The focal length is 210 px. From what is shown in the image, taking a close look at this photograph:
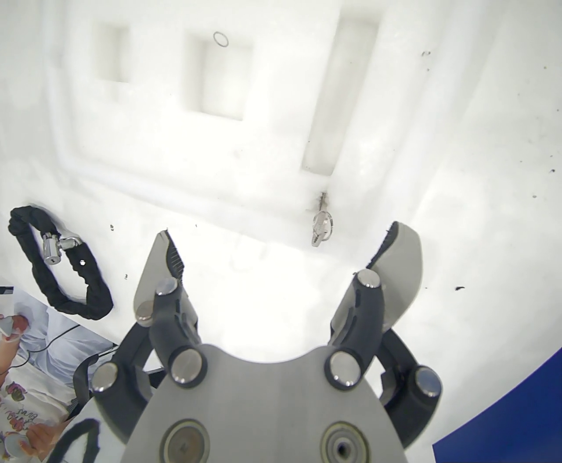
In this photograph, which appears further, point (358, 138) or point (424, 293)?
point (424, 293)

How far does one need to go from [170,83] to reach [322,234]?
6.40 inches

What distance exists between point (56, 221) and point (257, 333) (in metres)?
0.351

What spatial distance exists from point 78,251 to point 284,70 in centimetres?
37.2

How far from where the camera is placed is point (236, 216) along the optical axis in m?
0.192

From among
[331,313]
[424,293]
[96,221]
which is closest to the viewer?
[424,293]

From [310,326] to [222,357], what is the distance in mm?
221

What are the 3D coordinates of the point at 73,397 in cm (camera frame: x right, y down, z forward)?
(-73.5, 64.2, 67.7)

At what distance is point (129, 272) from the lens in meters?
0.303

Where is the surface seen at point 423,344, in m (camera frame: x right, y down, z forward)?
(0.168, 0.137, 0.221)

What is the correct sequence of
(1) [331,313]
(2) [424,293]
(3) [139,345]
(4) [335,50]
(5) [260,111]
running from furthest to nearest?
(1) [331,313], (2) [424,293], (5) [260,111], (4) [335,50], (3) [139,345]

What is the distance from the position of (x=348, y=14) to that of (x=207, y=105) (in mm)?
106

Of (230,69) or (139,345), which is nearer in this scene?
(139,345)

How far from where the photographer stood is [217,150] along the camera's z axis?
0.163 meters

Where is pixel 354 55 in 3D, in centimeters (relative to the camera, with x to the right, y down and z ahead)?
(4.8, -9.9, 11.8)

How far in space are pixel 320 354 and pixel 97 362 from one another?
3.141ft

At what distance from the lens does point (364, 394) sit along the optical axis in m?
0.053

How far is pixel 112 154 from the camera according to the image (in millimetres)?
184

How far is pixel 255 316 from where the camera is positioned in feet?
0.889

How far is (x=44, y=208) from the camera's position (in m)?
0.301

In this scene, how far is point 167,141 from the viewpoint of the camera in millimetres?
170

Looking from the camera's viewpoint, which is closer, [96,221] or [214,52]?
[214,52]

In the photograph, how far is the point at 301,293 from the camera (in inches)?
9.33
